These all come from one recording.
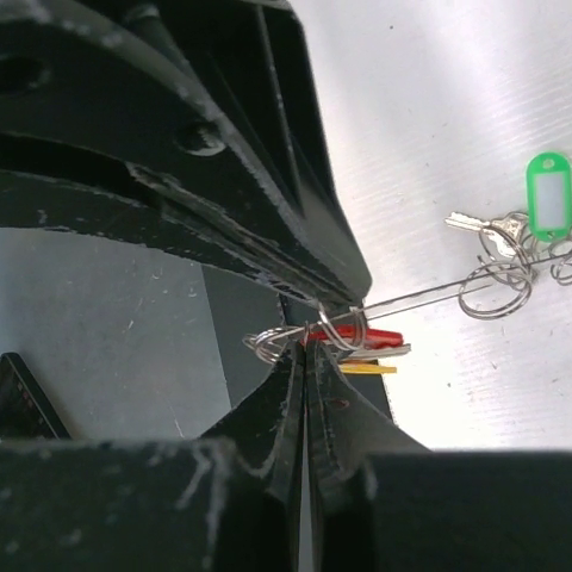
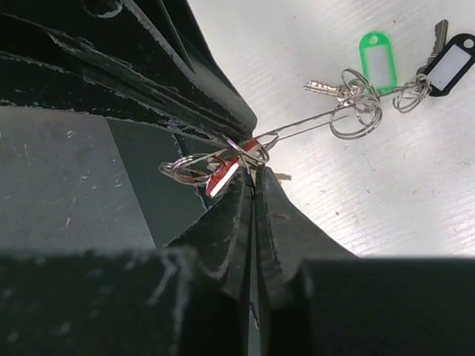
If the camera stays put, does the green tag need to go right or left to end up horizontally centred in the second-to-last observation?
left
